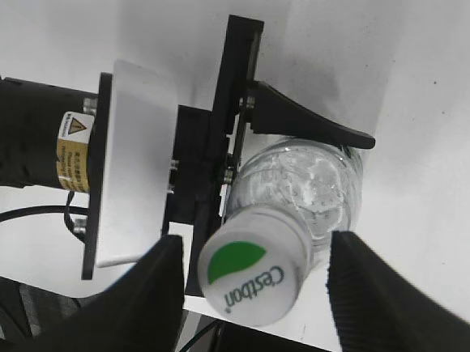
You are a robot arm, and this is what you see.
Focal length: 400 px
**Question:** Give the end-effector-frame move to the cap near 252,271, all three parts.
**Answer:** 0.2 centimeters left; 0.4 centimeters down; 0.2 centimeters forward

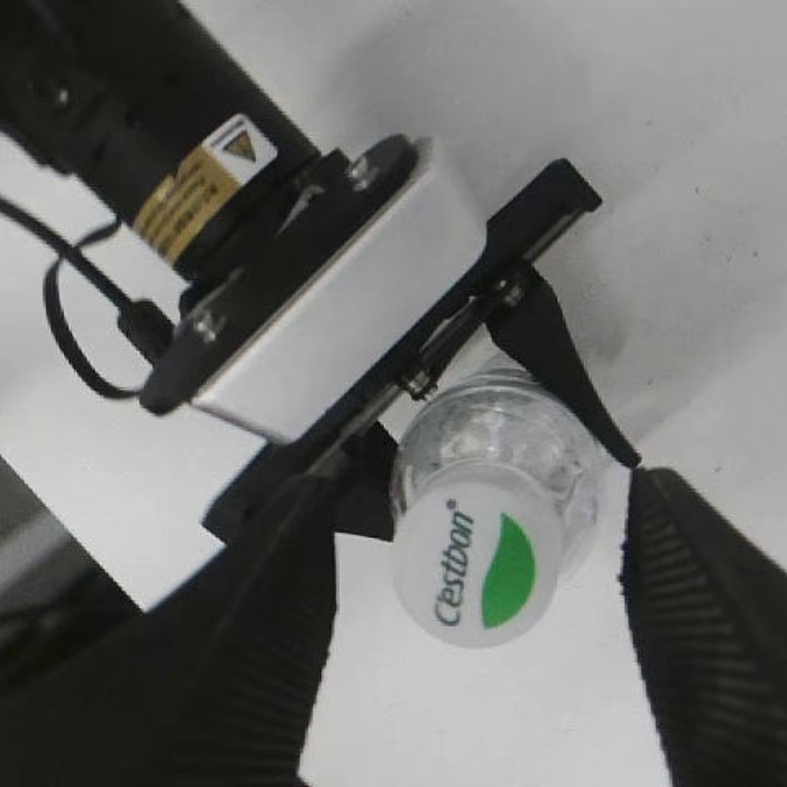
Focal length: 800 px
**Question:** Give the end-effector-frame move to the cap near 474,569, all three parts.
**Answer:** 0.1 centimeters left; 3.2 centimeters down; 3.1 centimeters forward

